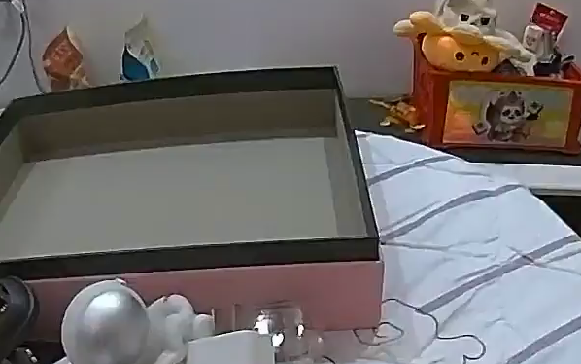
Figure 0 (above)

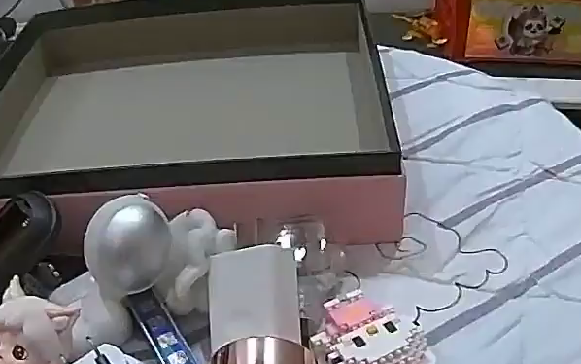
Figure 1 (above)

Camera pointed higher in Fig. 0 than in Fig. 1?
Yes.
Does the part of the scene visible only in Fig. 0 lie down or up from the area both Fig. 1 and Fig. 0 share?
Up.
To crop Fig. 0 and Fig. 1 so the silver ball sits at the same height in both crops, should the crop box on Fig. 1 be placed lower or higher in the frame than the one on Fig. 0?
Higher.
